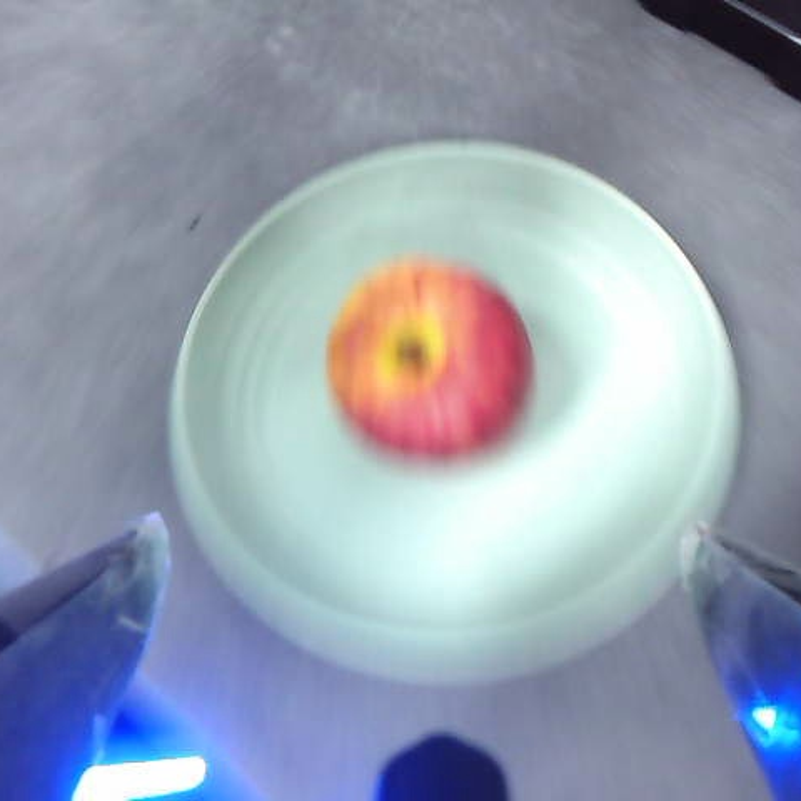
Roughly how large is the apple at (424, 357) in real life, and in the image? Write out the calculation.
Physical span ≈ 6.6 cm
Edges: (331, 331), (528, 386)
Span in pixels = √((528 − 331)² + (386 − 331)²) = 205 px
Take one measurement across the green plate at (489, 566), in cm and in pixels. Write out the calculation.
Physical span ≈ 20.5 cm
Edges: (304, 645), (602, 182)
Span in pixels = √((602 − 304)² + (645 − 182)²) = 551 px
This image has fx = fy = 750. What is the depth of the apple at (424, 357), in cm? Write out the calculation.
Depth = focal length × physical span ÷ span in pixels = 750 × 6.6 ÷ 205 = 24.1 cm
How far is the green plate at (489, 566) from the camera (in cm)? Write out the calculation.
Depth = focal length × physical span ÷ span in pixels = 750 × 20.5 ÷ 551 = 27.9 cm
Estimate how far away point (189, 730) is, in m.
0.27
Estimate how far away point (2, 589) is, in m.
0.29
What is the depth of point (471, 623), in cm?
26.6
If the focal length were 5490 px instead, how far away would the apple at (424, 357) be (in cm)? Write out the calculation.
Depth = focal length × physical span ÷ span in pixels = 5490 × 6.6 ÷ 205 = 176.8 cm
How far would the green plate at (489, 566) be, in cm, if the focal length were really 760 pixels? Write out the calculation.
Depth = focal length × physical span ÷ span in pixels = 760 × 20.5 ÷ 551 = 28.3 cm
